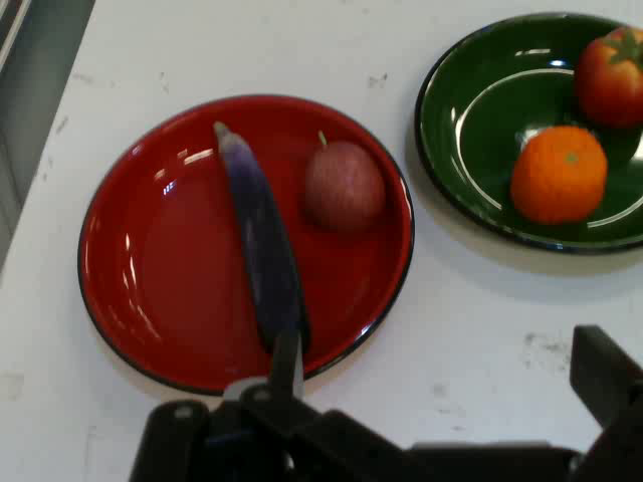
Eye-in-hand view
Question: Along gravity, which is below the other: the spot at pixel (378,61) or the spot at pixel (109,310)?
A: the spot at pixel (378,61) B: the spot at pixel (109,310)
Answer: A

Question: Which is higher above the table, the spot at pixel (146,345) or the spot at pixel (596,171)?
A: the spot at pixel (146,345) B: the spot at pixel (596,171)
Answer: B

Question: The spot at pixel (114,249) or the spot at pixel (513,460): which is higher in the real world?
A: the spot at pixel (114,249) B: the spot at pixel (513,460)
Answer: B

